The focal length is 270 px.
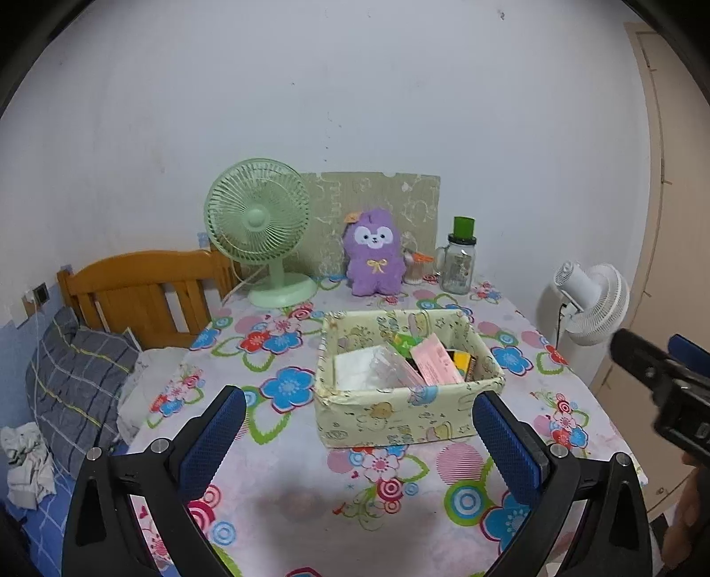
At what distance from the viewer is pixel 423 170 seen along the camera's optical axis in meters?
0.637

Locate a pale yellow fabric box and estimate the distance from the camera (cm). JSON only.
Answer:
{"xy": [408, 412], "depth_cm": 25.1}

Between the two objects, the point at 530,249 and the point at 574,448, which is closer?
the point at 574,448

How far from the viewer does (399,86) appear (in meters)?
0.523

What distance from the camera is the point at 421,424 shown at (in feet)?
0.867

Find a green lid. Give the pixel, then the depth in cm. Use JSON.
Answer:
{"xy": [463, 227], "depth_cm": 58.0}

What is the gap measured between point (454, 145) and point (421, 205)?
20.0 centimetres

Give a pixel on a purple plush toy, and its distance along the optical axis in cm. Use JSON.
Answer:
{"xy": [374, 255], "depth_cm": 61.8}

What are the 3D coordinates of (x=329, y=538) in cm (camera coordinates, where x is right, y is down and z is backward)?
(-2.7, 21.5, -19.0)

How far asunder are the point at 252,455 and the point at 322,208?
59.4 centimetres

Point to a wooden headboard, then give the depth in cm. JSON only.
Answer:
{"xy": [141, 292], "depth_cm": 70.7}

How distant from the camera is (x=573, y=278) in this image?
2.022ft

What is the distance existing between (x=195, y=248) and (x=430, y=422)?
2.493ft

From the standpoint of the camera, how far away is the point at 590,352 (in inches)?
39.80

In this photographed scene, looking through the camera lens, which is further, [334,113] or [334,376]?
[334,113]

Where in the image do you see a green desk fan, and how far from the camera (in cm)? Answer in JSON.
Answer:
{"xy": [262, 231], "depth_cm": 47.3}

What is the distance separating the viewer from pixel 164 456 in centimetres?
5.8

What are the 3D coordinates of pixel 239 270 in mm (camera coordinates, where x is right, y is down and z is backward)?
(-339, -114, -726)

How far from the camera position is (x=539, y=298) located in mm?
833

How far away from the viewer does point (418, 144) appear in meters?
0.603

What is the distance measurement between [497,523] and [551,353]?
35.8 cm

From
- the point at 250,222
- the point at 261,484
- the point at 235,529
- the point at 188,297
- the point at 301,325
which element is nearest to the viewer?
the point at 235,529
